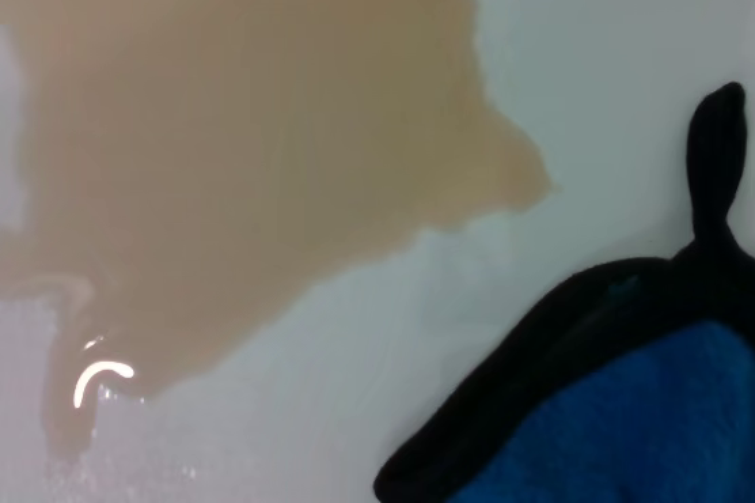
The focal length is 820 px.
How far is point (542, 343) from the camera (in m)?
0.179
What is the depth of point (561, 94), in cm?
19.1
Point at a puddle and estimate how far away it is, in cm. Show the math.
Position in the image: (260, 110)
Edge pixels: (22, 162), (475, 53)
Size in pixels = sqrt((475 - 22)**2 + (162 - 53)**2) = 466 px
Actual size ~ 10.3 cm
Distance = focal length * actual size / size in pixels = 820 * 10.3 / 466 = 18.1 cm
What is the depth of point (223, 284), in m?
0.179
